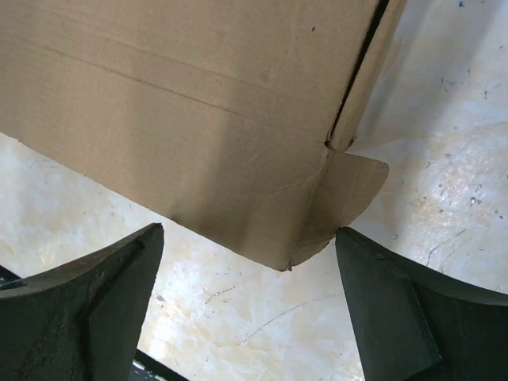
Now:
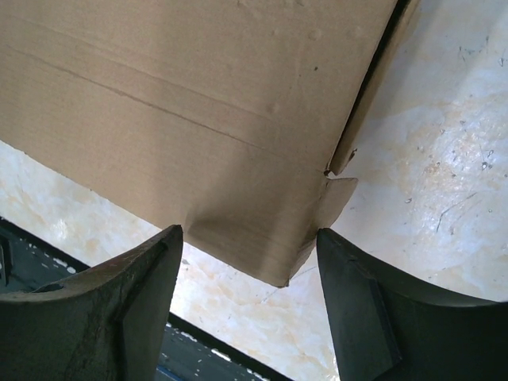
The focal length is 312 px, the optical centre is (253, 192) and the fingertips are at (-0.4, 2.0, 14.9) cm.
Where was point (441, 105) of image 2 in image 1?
[425, 137]
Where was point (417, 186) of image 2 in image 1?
[404, 222]
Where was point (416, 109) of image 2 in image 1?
[398, 141]
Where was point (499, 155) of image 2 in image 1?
[488, 190]
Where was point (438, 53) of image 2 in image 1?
[420, 84]
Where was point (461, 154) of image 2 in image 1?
[448, 188]
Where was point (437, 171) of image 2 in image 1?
[424, 205]
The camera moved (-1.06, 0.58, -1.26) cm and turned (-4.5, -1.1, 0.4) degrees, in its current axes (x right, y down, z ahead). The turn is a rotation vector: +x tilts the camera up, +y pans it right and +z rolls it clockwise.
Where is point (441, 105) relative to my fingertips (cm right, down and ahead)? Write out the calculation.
Match in image 1: (425, 137)
Lens distortion: small
With the camera's turn undone = (425, 137) rotated by (4.5, 1.1, -0.4) degrees = (436, 109)
Shift in x = 436 - 441 = -5 px, too small to triangulate
Depth ≈ 16.7 cm
Right of the camera ≈ 10.2 cm
Down from the camera ≈ -4.8 cm
Offset = (right, down, depth) - fingertips = (10.2, -4.8, 16.7) - (-0.4, 2.0, 14.9) = (10.6, -6.8, 1.8) cm
Is that point where the fingertips would close? no
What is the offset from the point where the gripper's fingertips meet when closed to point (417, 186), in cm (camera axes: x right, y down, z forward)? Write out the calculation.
Match in image 1: (404, 222)
Lens distortion: small
With the camera's turn undone = (404, 222) rotated by (4.5, 1.1, -0.4) degrees = (411, 196)
Shift in y = 196 - 186 = 10 px
Pixels from centre = 196 - 192 = 4 px
Depth = (focal length · move down - pixels from centre · move ahead) / shift = (312 · 0.58 - 4 · (-1.26)) / 10 = (180.96 - (-5.04)) / 10 = 186 / 10 = 18.6 cm
Right of the camera = (x - centre x) · depth / focal length = (417 - 253) · 18.6 / 312 = 9.8 cm
Down from the camera = (y - centre y) · depth / focal length = (186 - 192) · 18.6 / 312 = -0.4 cm
Offset = (right, down, depth) - fingertips = (9.8, -0.4, 18.6) - (-0.4, 2.0, 14.9) = (10.2, -2.4, 3.7) cm
Is that point where the fingertips would close? no
